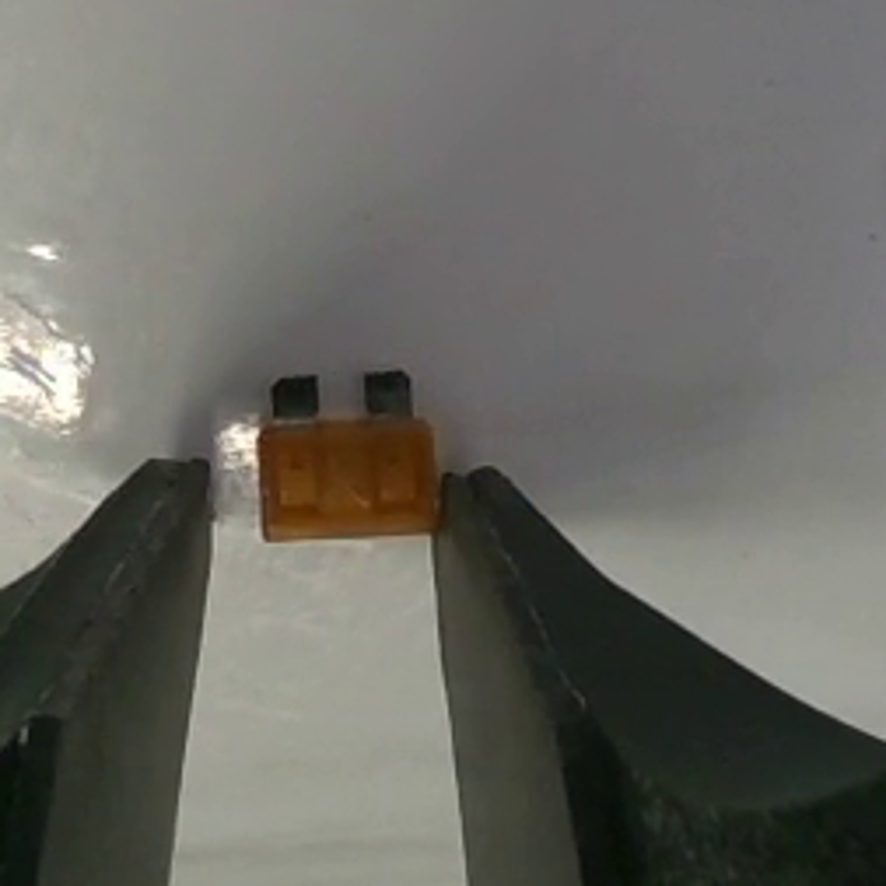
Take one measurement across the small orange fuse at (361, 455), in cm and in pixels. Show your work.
True size ~ 1.8 cm
Edge pixels: (262, 461), (433, 451)
Size in pixels = sqrt((433 - 262)**2 + (461 - 451)**2) = 171 px
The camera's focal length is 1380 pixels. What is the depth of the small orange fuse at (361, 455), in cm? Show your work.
Depth = focal length * true size / size in pixels = 1380 * 1.8 / 171 = 14.5 cm
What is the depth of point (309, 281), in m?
0.140
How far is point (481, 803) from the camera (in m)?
0.104
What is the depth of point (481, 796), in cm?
10.4
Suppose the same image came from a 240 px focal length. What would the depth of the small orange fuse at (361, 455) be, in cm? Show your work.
Depth = focal length * true size / size in pixels = 240 * 1.8 / 171 = 2.5 cm
